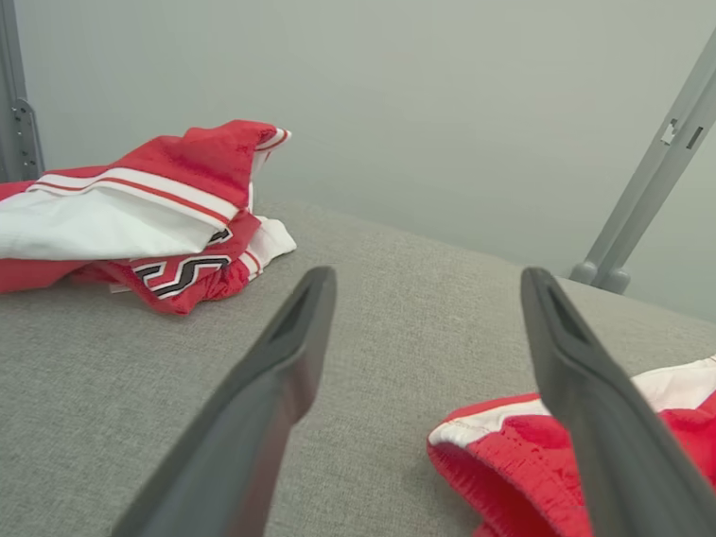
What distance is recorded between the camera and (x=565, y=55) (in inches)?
22.26

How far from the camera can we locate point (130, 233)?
0.263 meters

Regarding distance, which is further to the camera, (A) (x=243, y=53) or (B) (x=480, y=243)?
(B) (x=480, y=243)

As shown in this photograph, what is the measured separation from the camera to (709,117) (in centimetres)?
57.0

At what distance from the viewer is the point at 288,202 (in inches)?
17.47

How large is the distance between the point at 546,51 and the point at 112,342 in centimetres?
58.1

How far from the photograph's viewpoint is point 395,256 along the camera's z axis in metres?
0.397

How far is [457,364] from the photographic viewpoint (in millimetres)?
300

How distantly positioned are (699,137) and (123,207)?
0.701 metres

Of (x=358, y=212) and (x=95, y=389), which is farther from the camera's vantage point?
(x=358, y=212)

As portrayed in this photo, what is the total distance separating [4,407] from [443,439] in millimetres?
208

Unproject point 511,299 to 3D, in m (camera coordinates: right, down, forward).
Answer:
(0.130, 0.026, 0.380)

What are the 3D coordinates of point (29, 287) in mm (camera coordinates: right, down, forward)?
(-186, 11, 280)

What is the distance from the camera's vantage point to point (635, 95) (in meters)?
0.573

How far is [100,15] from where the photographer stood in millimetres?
655

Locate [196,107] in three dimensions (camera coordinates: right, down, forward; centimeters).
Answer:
(-23.7, -23.9, 70.4)

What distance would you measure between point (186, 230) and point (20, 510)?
0.472 ft

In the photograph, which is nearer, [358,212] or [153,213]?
[153,213]

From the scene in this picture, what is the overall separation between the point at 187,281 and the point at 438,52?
0.477 metres

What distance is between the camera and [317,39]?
61.8cm

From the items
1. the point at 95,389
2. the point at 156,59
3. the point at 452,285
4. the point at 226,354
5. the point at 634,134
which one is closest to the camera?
the point at 95,389

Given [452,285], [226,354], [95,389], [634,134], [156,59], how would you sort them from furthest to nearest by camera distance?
1. [156,59]
2. [634,134]
3. [452,285]
4. [226,354]
5. [95,389]

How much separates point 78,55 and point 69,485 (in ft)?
2.248
